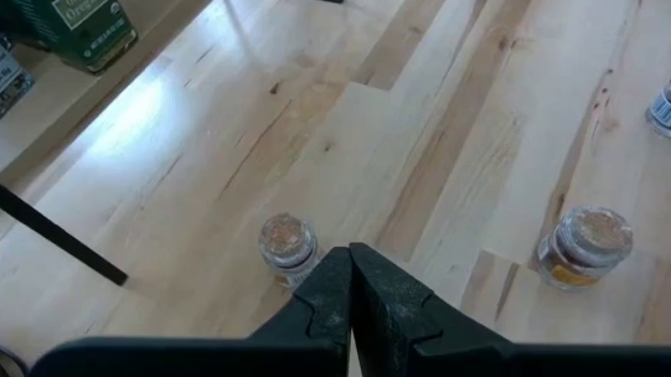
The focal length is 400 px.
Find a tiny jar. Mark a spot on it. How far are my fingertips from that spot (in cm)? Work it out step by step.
Where the fingertips would meet: at (343, 263), depth ≈ 11.0 cm
Tiny jar: at (586, 247), depth ≈ 24.0 cm
Forward = object depth - fingertip depth = 24.0 - 11.0 = 13.0 cm
Right of the fingertips ≈ 15.9 cm
Down from the fingertips ≈ 1.3 cm
Distance = √(forward² + right² + down²) = √(13.0² + 15.9² + 1.3²) = 20.6 cm
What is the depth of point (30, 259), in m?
0.371
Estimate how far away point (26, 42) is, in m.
0.277
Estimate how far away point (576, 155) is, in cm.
33.5
